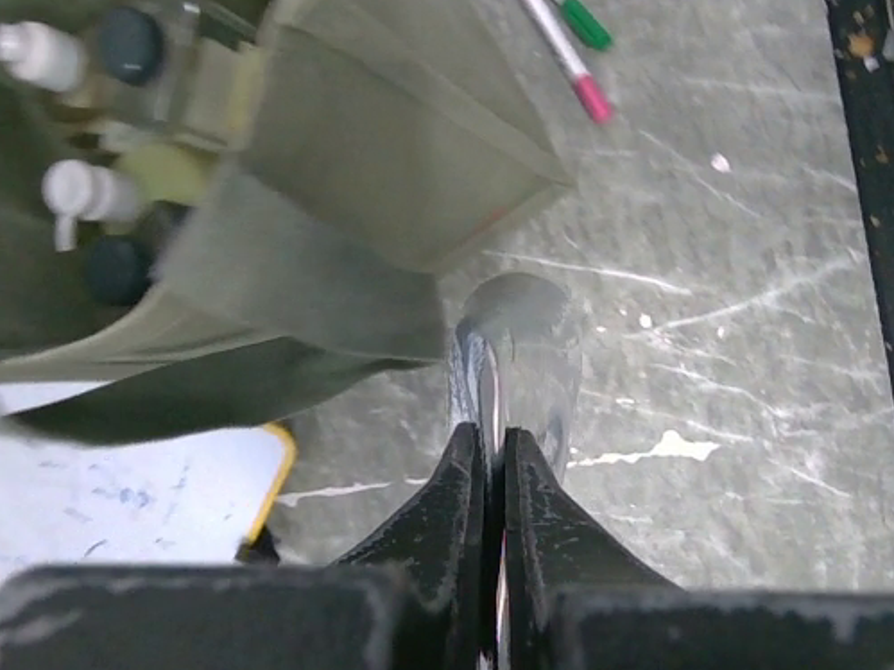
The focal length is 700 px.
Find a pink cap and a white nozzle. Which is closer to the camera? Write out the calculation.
Pink cap: at (588, 90), depth ≈ 44.3 cm
White nozzle: at (47, 58), depth ≈ 35.7 cm
Comparison: 35.7 < 44.3
Closer to the camera: white nozzle
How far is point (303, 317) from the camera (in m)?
0.227
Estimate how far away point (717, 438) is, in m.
0.435
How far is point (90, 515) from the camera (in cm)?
47.9
